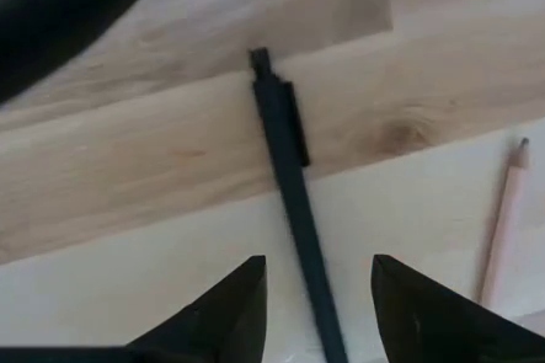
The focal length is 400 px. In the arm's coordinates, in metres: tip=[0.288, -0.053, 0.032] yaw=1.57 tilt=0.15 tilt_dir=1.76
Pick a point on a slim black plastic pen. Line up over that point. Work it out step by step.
Slim black plastic pen: pixel (298, 213)
Going straight down, the gripper lands at: (298, 220)
Error right in the image ≈ 0.000 m
Error up in the image ≈ 0.002 m
Image right, in the arm's axes = (cos(yaw), sin(yaw)) = (cos(1.57), sin(1.57)) = (0.001, 1.000)
Image up, in the arm's axes = (-sin(yaw), cos(yaw)) = (-1.000, 0.001)
Move = error right × image right + error up × image up = 0.000 × (0.001, 1.000) + 0.002 × (-1.000, 0.001) = (-0.002, 0.000) m
Goal = tip + move = (0.288, -0.053) + (-0.002, 0.000) = (0.286, -0.053) m
Length of the move = √((-0.002)² + 0.000²) = 0.002 m
Lined up to begin with (within 0.02 m)? 0.002 < 0.02, so yes
